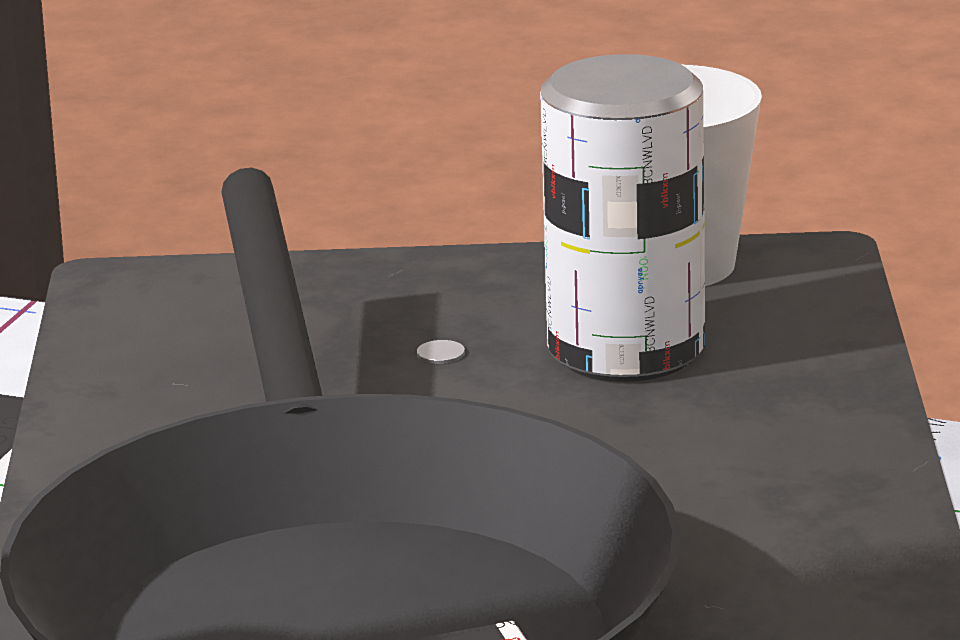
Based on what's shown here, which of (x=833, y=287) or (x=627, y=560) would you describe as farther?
(x=833, y=287)

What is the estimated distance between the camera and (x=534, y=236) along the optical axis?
3.716 meters

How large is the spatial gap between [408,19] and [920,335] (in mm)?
1055

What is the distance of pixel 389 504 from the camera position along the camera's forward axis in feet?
4.583

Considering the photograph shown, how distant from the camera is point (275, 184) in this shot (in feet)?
12.683

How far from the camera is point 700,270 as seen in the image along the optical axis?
1510 mm

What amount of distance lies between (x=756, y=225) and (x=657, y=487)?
2413 mm

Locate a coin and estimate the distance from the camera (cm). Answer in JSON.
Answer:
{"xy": [440, 352], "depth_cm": 153.9}

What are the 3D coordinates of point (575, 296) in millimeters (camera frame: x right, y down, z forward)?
(39, -10, 1500)

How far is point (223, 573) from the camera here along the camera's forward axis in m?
1.363

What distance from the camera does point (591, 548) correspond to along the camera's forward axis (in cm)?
134.7

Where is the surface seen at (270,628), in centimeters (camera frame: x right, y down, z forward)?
(-7.6, 11.1, 132.3)

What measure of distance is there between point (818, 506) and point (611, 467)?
0.326 feet

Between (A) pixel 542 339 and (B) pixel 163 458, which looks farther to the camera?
(A) pixel 542 339

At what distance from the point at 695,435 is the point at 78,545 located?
0.873 feet

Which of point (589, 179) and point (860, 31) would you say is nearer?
point (589, 179)

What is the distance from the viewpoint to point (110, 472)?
4.475 ft

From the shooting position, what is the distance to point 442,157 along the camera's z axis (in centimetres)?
392.0
